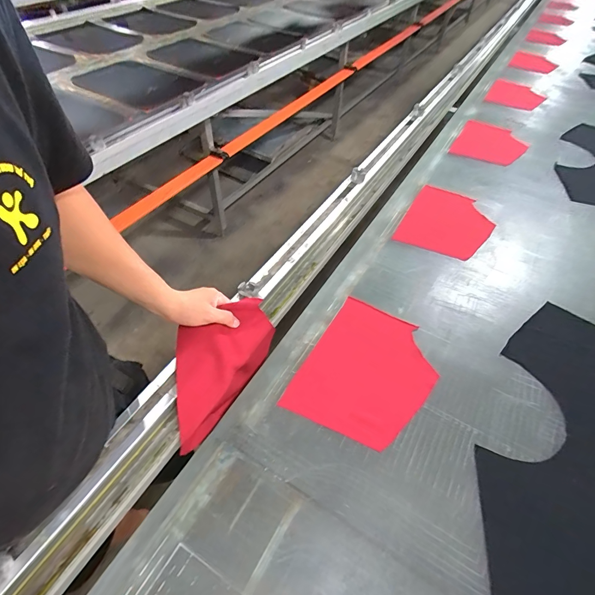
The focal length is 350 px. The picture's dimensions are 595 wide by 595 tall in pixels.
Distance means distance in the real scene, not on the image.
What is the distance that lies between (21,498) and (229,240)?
181.9 cm

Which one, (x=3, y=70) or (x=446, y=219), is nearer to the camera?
(x=3, y=70)

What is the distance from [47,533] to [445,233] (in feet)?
3.654

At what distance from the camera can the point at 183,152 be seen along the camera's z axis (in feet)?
8.095

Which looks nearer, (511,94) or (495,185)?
(495,185)

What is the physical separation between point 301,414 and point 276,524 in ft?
0.515

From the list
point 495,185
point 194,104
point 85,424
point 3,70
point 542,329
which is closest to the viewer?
point 3,70

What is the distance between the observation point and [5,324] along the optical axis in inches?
9.20

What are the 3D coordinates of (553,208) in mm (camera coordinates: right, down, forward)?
(737, -254, 1027)

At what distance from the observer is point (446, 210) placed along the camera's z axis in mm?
1045

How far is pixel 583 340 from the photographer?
27.36 inches

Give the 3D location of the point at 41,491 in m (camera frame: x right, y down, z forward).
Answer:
(-0.232, 0.175, 0.306)

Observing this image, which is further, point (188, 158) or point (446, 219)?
point (188, 158)

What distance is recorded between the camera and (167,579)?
415 millimetres

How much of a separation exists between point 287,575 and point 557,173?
4.374 ft

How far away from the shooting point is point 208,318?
56.5 centimetres

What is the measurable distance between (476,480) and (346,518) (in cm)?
20.8

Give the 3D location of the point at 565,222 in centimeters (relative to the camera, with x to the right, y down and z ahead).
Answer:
(73.4, -20.3, 97.7)

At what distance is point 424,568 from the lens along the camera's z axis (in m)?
0.439

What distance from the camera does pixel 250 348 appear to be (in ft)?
2.082

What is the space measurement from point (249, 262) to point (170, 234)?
555 mm

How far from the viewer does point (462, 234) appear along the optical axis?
3.367 feet

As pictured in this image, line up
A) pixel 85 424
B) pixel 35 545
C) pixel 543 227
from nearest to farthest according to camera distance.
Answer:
pixel 85 424 < pixel 35 545 < pixel 543 227
